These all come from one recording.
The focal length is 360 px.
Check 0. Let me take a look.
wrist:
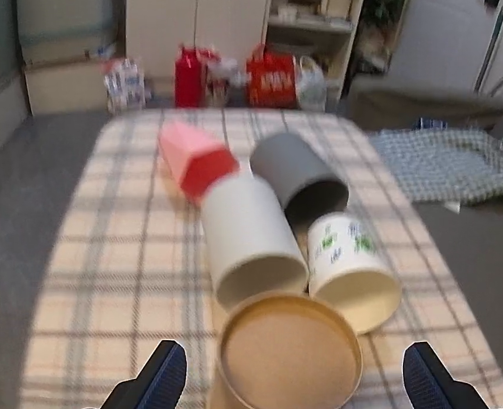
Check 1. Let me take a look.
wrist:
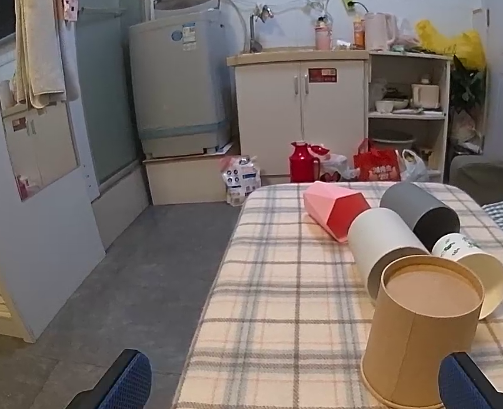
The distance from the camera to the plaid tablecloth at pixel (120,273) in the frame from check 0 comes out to 30.1 centimeters.
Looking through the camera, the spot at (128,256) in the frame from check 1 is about 158.5 centimeters away.
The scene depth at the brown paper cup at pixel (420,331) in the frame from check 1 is 19.4 centimeters.
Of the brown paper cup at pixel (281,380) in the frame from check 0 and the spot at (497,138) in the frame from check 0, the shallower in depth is the brown paper cup at pixel (281,380) in the frame from check 0.
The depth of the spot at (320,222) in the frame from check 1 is 47.8 centimeters.
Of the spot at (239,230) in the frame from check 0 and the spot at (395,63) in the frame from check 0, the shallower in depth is the spot at (239,230) in the frame from check 0.
